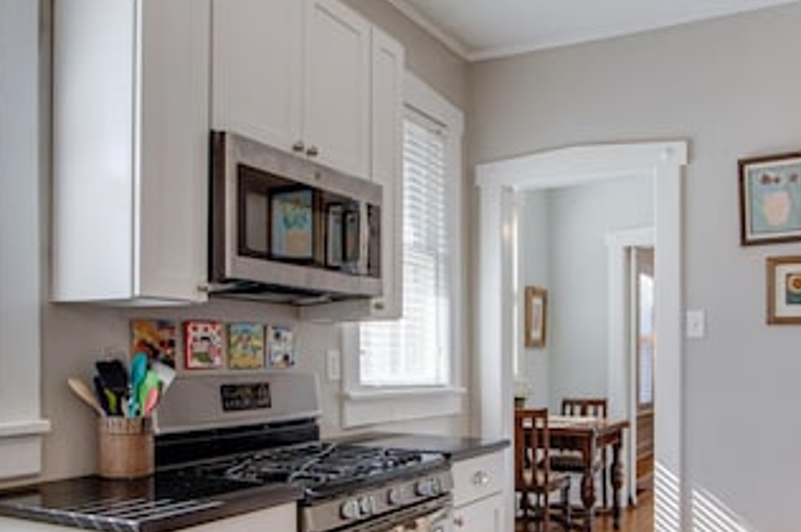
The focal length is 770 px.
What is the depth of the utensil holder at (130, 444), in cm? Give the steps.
Edges: (124, 416), (124, 479)
True span ≈ 16.4 cm
Span in pixels = 479 - 416 = 63 px
Depth = focal length · true span / span in pixels = 770 · 16.4 / 63 = 200.4 cm
